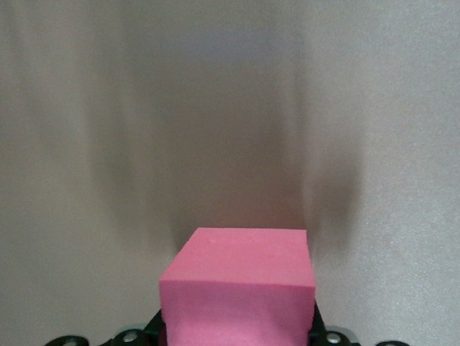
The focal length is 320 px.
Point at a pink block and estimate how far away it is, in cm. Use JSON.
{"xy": [237, 288], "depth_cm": 11.8}
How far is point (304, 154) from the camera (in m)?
0.16
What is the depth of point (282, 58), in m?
0.15
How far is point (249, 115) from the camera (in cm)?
15.6
